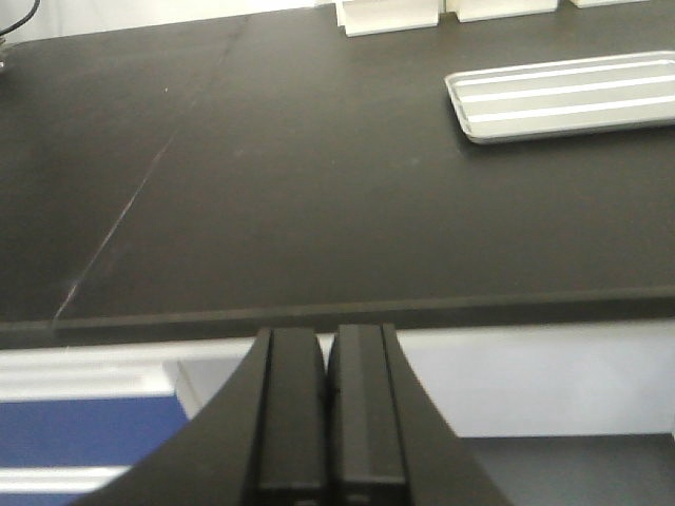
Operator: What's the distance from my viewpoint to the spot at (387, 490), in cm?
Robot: 7.3 cm
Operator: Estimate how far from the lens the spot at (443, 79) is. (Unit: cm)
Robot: 57.0 cm
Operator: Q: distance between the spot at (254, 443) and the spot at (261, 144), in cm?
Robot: 44.3 cm
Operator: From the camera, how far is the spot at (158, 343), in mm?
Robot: 352 mm
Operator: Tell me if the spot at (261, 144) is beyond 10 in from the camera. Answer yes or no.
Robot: yes
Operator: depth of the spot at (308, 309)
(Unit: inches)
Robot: 12.7 in
